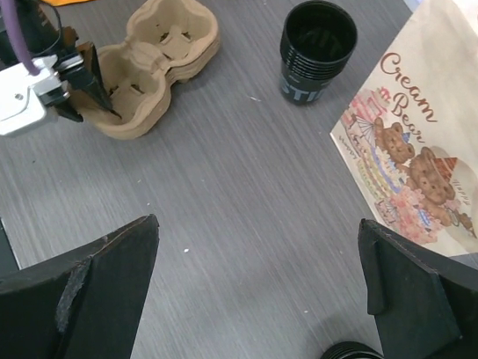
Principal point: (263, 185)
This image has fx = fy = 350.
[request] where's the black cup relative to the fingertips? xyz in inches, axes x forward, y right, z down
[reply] (12.4, 3.1, -8.6)
